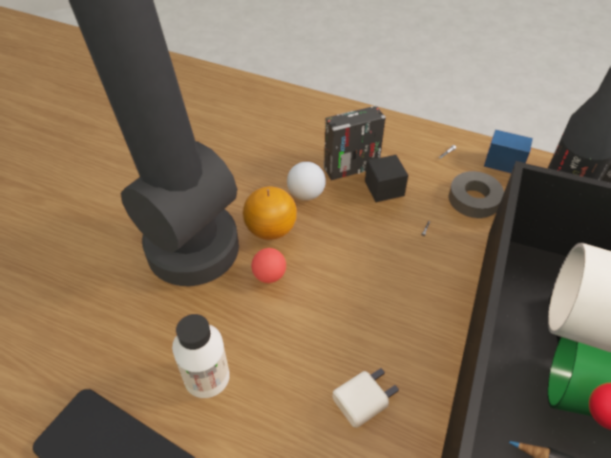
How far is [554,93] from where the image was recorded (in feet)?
7.81

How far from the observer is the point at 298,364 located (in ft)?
1.94

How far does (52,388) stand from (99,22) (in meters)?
0.36

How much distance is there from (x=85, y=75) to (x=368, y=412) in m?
0.71

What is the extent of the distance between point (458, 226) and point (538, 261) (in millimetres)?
102

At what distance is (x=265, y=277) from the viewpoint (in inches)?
24.91

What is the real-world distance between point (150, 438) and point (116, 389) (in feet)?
0.23

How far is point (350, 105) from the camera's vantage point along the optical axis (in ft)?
2.87

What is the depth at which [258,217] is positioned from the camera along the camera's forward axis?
658mm

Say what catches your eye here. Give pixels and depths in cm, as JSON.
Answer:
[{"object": "bottle", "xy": [200, 356], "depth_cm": 51.3}, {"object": "ball", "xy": [268, 265], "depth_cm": 62.9}, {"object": "plug", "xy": [363, 397], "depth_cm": 54.5}, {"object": "block", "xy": [507, 151], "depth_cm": 75.1}]

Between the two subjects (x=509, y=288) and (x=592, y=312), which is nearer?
(x=592, y=312)

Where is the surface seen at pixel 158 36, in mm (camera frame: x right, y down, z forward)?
(-124, -163, 480)

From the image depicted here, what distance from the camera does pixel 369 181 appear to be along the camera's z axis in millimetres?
741

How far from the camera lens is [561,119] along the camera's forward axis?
7.450 ft

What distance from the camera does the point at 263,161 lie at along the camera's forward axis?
79.1cm

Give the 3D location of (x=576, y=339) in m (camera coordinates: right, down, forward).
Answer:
(0.231, 0.094, 0.485)

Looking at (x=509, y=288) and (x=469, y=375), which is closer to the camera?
(x=469, y=375)

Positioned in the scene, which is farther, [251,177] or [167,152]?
[251,177]
